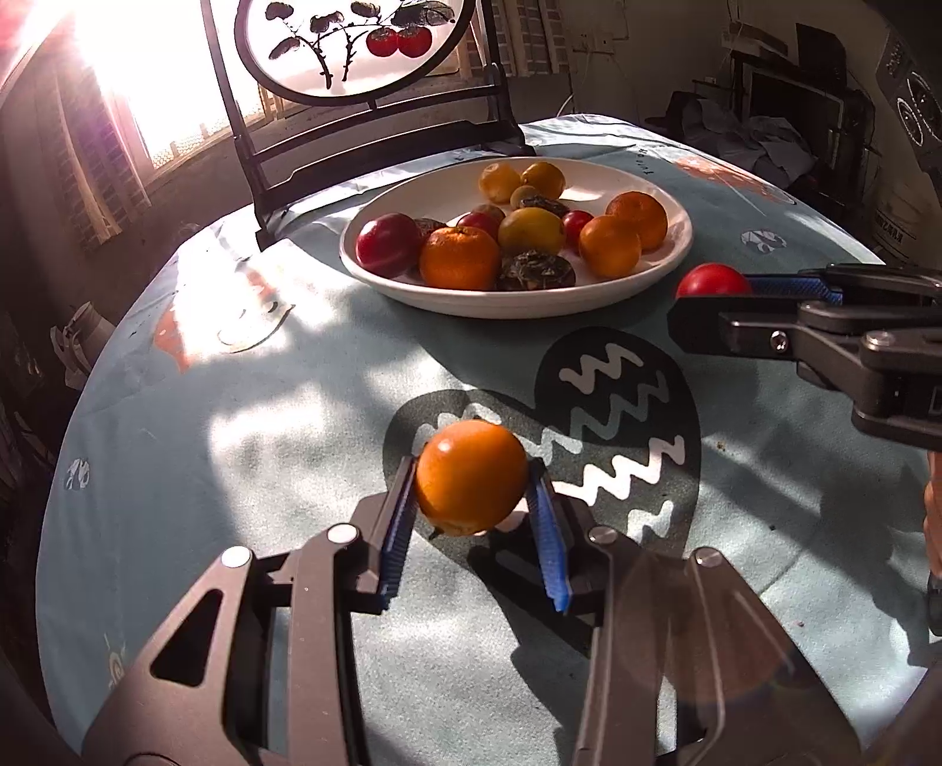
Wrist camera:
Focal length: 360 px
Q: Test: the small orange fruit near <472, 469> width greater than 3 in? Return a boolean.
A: false
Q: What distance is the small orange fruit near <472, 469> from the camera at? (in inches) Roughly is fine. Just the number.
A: 4
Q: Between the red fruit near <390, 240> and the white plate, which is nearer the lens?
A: red fruit
